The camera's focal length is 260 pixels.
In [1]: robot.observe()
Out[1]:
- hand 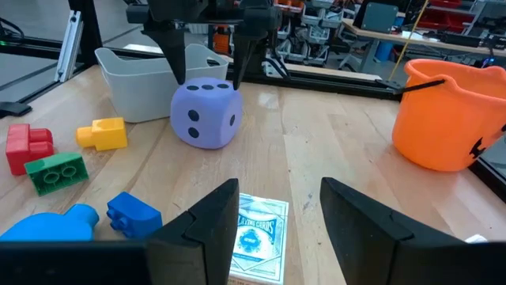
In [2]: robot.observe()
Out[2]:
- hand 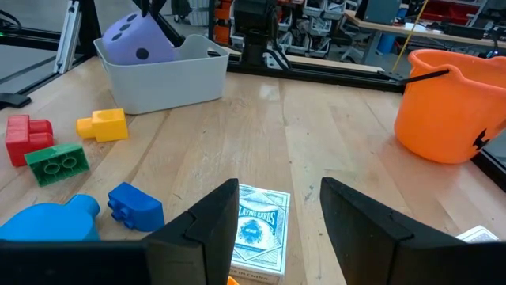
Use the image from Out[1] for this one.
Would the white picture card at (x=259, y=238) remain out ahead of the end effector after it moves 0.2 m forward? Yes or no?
No
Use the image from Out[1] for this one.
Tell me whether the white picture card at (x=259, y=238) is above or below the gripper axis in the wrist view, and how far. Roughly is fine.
Down by 0.11 m
